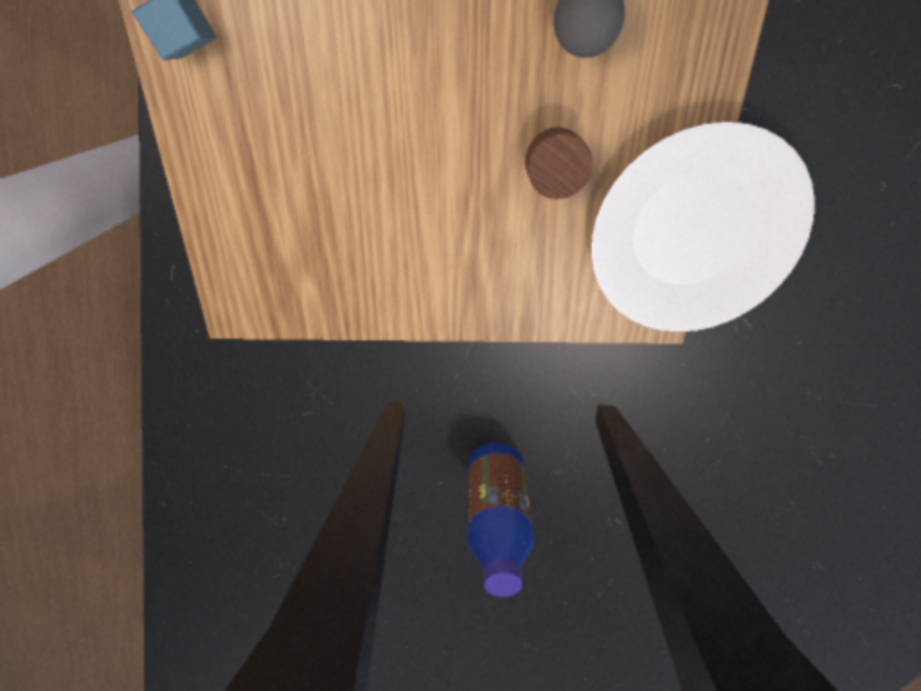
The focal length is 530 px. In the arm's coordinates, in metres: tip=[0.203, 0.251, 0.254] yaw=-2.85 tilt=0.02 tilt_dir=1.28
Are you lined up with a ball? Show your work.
Ball: pixel (589, 26)
Going straight down, the gripper lands at: (479, 145)
Gap right in the picture ≈ 0.060 m
Gap up in the picture ≈ 0.075 m
Picture right, in the arm's axes = (cos(yaw), sin(yaw)) = (cos(-2.85), sin(-2.85)) = (-0.958, -0.287)
Picture up, in the arm's axes = (-sin(yaw), cos(yaw)) = (0.287, -0.958)
Move = gap right * picture right + gap up * picture up = 0.060 * (-0.958, -0.287) + 0.075 * (0.287, -0.958) = (-0.036, -0.089) m
Goal = tip + move = (0.203, 0.251) + (-0.036, -0.089) = (0.167, 0.162) m
Length of the move = sqrt((-0.036)^2 + (-0.089)^2) = 0.096 m
Lined up (within 0.02 m)? 0.096 >= 0.02, so no
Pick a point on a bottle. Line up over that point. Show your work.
Bottle: pixel (499, 515)
Going straight down, the gripper lands at: (479, 145)
Gap right in the picture ≈ 0.025 m
Gap up in the picture ≈ -0.281 m
Picture right, in the arm's axes = (cos(yaw), sin(yaw)) = (cos(-2.85), sin(-2.85)) = (-0.958, -0.287)
Picture up, in the arm's axes = (-sin(yaw), cos(yaw)) = (0.287, -0.958)
Move = gap right * picture right + gap up * picture up = 0.025 * (-0.958, -0.287) + (-0.281) * (0.287, -0.958) = (-0.105, 0.262) m
Goal = tip + move = (0.203, 0.251) + (-0.105, 0.262) = (0.098, 0.513) m
Length of the move = sqrt((-0.105)^2 + 0.262^2) = 0.282 m
Lined up already (within 0.02 m)? 0.282 >= 0.02, so no
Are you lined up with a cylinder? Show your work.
Cylinder: pixel (558, 162)
Going straight down, the gripper lands at: (479, 145)
Gap right in the picture ≈ 0.054 m
Gap up in the picture ≈ -0.006 m
Picture right, in the arm's axes = (cos(yaw), sin(yaw)) = (cos(-2.85), sin(-2.85)) = (-0.958, -0.287)
Picture up, in the arm's axes = (-sin(yaw), cos(yaw)) = (0.287, -0.958)
Move = gap right * picture right + gap up * picture up = 0.054 * (-0.958, -0.287) + (-0.006) * (0.287, -0.958) = (-0.053, -0.010) m
Goal = tip + move = (0.203, 0.251) + (-0.053, -0.010) = (0.150, 0.241) m
Length of the move = sqrt((-0.053)^2 + (-0.010)^2) = 0.054 m
Lined up (within 0.02 m)? 0.054 >= 0.02, so no
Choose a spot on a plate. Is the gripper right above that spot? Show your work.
Plate: pixel (702, 227)
Going straight down, the gripper lands at: (479, 145)
Gap right in the picture ≈ 0.173 m
Gap up in the picture ≈ -0.056 m
Picture right, in the arm's axes = (cos(yaw), sin(yaw)) = (cos(-2.85), sin(-2.85)) = (-0.958, -0.287)
Picture up, in the arm's axes = (-sin(yaw), cos(yaw)) = (0.287, -0.958)
Move = gap right * picture right + gap up * picture up = 0.173 * (-0.958, -0.287) + (-0.056) * (0.287, -0.958) = (-0.182, 0.004) m
Goal = tip + move = (0.203, 0.251) + (-0.182, 0.004) = (0.021, 0.255) m
Length of the move = sqrt((-0.182)^2 + 0.004^2) = 0.182 m
Lined up (within 0.02 m)? 0.182 >= 0.02, so no
